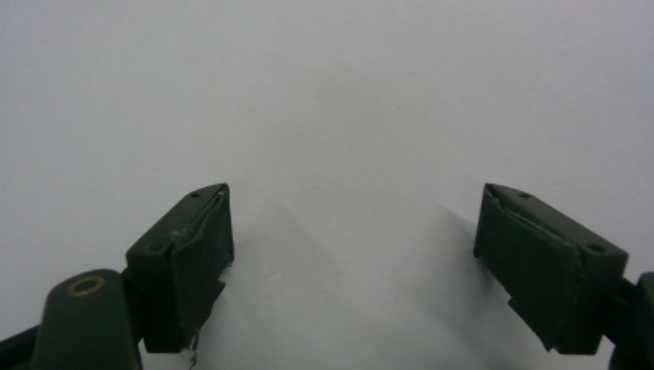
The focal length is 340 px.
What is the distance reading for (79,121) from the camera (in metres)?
0.128

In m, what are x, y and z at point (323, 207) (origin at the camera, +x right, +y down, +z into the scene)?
(-0.001, 0.008, 0.111)

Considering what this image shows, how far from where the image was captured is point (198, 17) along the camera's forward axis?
0.161 meters

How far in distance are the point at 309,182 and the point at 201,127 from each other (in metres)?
0.048

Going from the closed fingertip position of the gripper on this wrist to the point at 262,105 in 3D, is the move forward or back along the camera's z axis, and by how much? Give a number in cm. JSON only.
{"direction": "forward", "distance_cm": 2.0}

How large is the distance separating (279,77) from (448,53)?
7.6 centimetres

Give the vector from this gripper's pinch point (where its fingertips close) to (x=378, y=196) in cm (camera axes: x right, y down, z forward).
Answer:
(0.9, -0.3, 0.1)

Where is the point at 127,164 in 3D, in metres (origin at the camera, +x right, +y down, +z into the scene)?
(-0.071, -0.007, 0.119)

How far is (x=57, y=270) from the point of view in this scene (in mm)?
101

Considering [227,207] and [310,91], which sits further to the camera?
[310,91]

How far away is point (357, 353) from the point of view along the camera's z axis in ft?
0.298

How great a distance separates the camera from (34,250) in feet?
0.342

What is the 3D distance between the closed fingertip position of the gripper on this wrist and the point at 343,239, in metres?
0.013

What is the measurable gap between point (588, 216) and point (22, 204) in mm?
190

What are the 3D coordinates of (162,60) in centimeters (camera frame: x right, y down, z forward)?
(-7.1, -5.4, 14.5)

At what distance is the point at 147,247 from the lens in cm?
6.1

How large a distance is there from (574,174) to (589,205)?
0.49 inches

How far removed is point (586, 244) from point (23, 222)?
0.505ft

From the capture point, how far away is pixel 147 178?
11.6 centimetres

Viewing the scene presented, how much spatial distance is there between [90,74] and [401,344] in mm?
159

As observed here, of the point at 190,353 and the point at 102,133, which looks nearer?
the point at 190,353

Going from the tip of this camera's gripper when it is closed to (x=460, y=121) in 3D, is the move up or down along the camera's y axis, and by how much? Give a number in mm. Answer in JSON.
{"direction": "up", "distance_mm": 31}

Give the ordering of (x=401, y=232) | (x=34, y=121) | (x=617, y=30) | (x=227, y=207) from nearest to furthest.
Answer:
(x=227, y=207), (x=401, y=232), (x=34, y=121), (x=617, y=30)

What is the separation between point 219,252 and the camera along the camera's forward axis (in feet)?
0.267

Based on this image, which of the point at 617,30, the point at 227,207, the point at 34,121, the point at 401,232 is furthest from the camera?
the point at 617,30

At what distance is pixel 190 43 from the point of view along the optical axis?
0.150 meters
